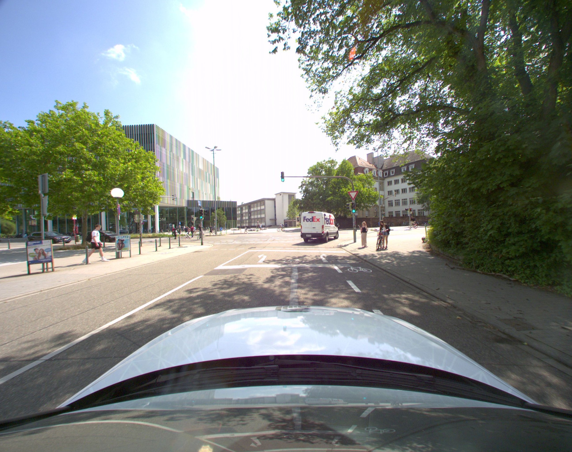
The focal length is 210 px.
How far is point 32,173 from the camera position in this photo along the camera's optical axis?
15231 mm

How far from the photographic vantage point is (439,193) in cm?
835

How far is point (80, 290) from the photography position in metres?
5.76

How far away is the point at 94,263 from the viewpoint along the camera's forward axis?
1047cm

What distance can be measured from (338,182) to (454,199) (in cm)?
4065

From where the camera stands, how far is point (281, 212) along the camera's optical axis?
3135 inches

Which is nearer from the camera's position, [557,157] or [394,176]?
[557,157]

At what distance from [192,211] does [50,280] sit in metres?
67.4

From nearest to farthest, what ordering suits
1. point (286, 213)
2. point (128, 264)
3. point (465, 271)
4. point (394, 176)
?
point (465, 271)
point (128, 264)
point (394, 176)
point (286, 213)

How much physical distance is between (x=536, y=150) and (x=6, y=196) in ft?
93.8

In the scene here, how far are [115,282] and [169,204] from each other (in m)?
61.2

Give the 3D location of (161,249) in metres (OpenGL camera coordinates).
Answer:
(-9.52, -1.84, -15.91)

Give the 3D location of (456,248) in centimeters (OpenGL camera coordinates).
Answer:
(596, -84, -769)

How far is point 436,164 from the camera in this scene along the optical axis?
26.4ft

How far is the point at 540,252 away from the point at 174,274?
9778mm

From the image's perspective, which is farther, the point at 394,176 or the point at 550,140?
the point at 394,176

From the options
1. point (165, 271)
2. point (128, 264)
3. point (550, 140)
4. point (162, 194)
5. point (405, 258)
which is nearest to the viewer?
point (550, 140)

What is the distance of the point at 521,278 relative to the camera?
194 inches

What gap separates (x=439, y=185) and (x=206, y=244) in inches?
737

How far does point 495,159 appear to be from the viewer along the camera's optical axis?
18.5ft

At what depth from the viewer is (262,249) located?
1388 centimetres

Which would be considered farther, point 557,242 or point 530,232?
point 530,232

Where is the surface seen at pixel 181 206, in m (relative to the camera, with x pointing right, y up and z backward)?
(-33.92, 5.68, -67.20)
